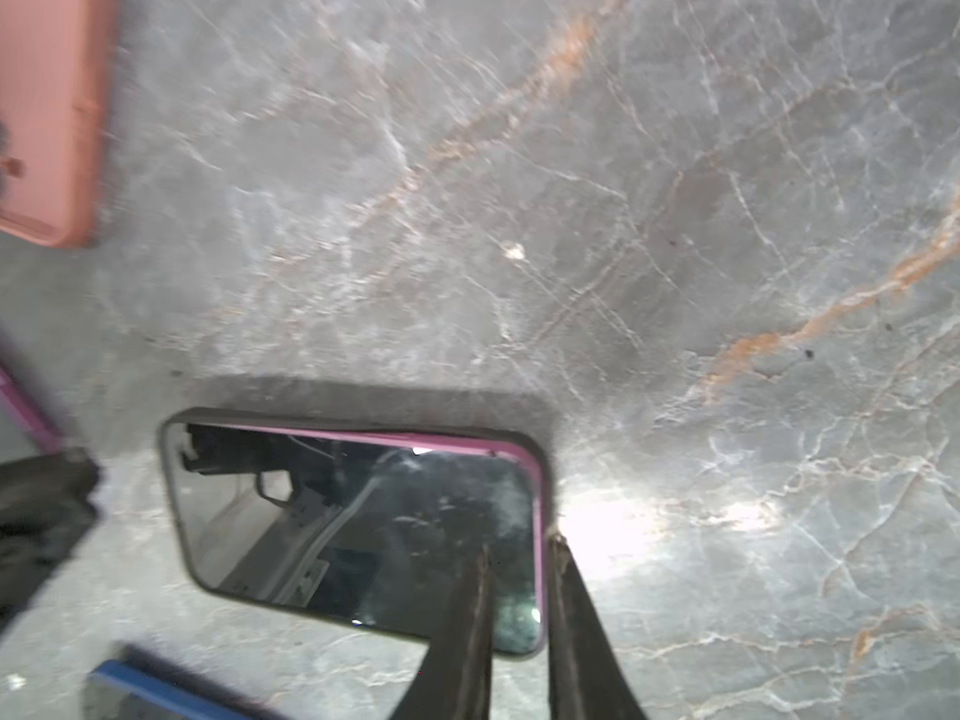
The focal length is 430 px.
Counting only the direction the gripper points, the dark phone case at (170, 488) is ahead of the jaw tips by 7.5 centimetres.
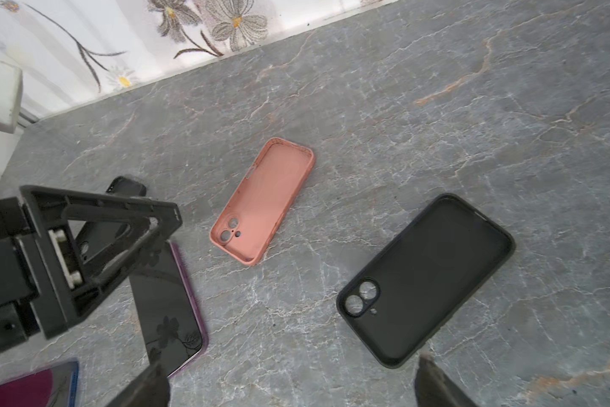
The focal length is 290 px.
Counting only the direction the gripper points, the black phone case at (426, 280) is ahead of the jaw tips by 14.3 centimetres.
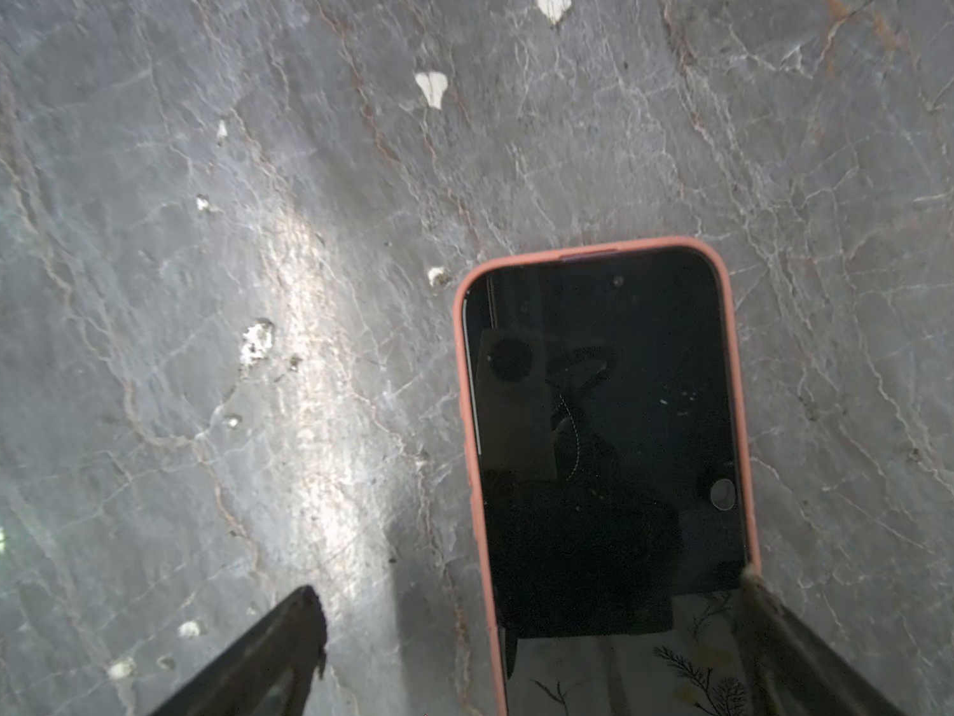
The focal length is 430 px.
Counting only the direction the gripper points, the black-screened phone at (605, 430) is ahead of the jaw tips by 3.7 centimetres.
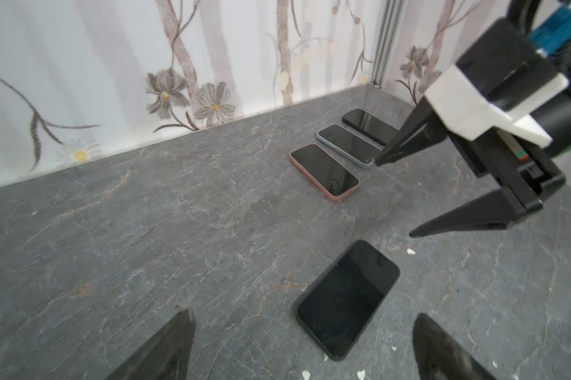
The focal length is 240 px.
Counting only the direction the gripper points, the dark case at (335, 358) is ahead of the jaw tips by 9.3 centimetres.
